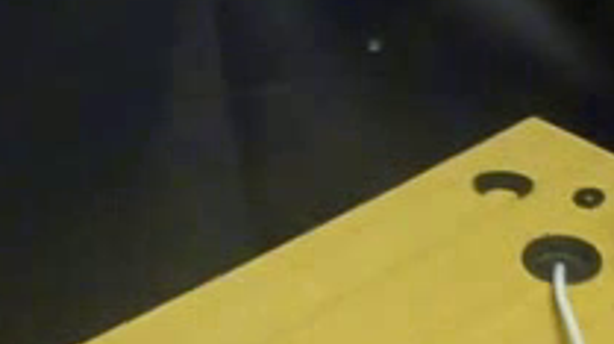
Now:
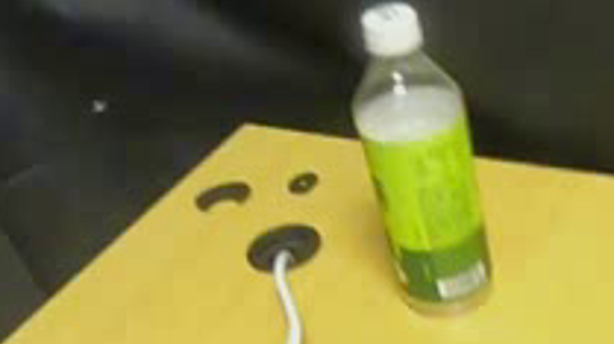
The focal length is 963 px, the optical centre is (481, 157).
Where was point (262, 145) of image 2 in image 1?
[550, 144]
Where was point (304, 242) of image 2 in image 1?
[582, 259]
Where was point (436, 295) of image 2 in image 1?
out of view
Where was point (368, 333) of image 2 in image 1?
out of view
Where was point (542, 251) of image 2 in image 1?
out of view
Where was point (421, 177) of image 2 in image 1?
out of view
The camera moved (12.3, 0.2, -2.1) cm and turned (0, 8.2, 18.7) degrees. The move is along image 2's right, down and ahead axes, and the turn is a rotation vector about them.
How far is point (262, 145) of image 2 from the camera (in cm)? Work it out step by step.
In image 1: (550, 144)
Lens distortion: small
Corrected for the turn = (550, 144) rotated by (0, -8.2, -18.7) degrees = (407, 145)
Shift in x = 407 − 262 = 145 px
Pixels from centre = 407 − 481 = -74 px
Depth = (focal length × move right − pixels from centre × move ahead) / shift = (963 × 12.3 − (-74) × (-2.1)) / 145 = (11844.9 − 155.4) / 145 = 11689.5 / 145 = 80.6 cm
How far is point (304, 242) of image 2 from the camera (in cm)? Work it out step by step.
In image 1: (582, 259)
Lens distortion: too large to triangulate
Depth ≈ 66.9 cm
